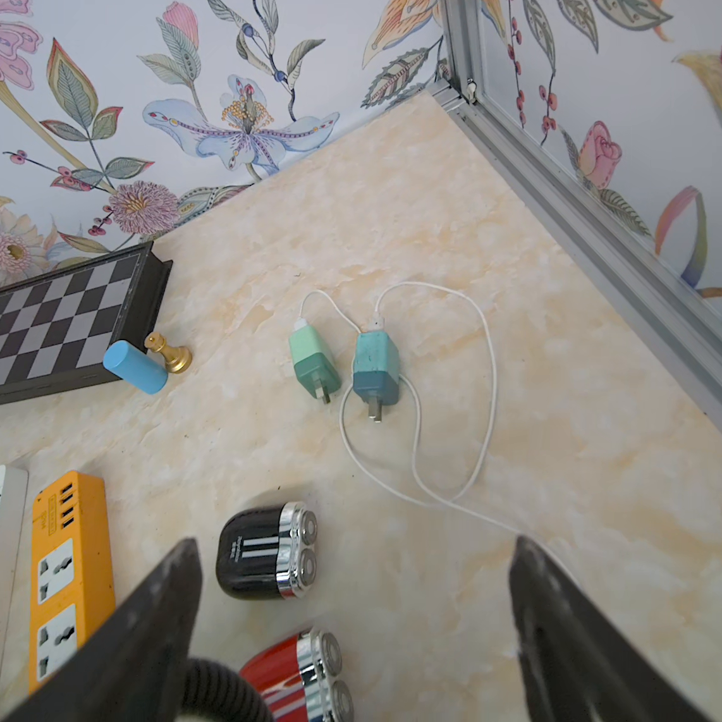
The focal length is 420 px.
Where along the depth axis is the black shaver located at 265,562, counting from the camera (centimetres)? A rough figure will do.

about 29 centimetres

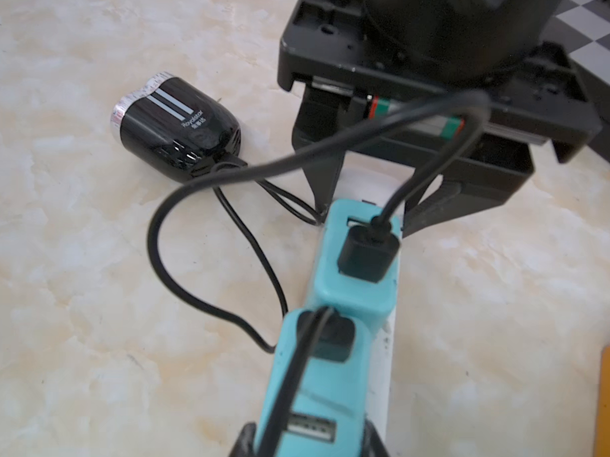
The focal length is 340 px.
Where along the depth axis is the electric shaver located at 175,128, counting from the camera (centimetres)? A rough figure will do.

about 19 centimetres

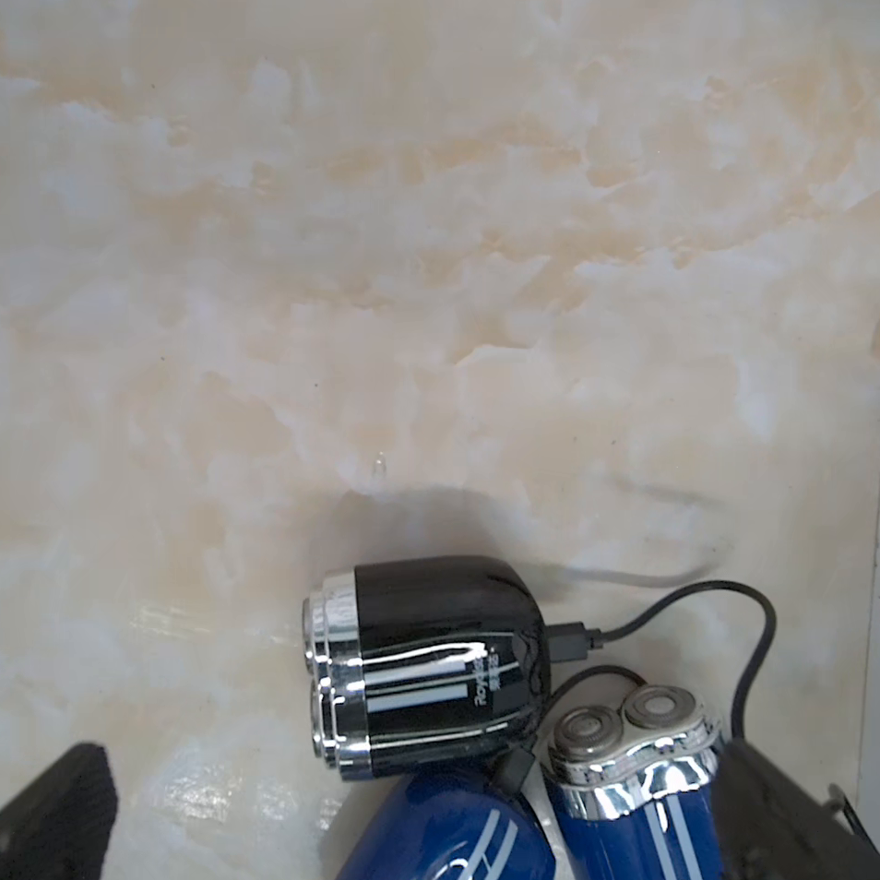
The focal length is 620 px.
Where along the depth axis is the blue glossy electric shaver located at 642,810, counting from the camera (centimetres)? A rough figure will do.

about 17 centimetres

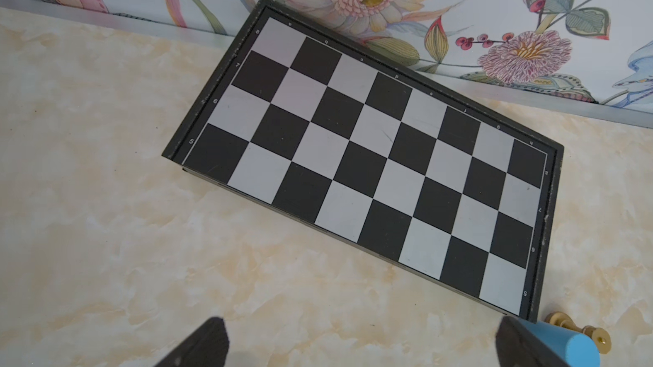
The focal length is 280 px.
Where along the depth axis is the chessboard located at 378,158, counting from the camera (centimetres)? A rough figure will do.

about 24 centimetres

